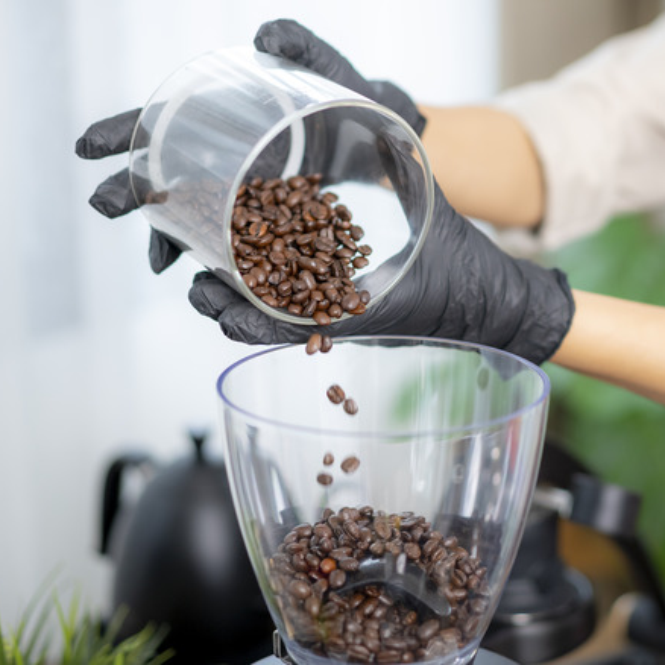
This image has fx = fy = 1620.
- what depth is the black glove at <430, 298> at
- About 81.3 centimetres.
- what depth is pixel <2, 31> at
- About 118.5 centimetres.
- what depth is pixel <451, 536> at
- About 73.4 centimetres.
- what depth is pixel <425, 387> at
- About 77.4 centimetres.
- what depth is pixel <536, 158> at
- About 111.6 centimetres.
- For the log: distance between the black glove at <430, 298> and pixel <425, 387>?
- 5.8 centimetres
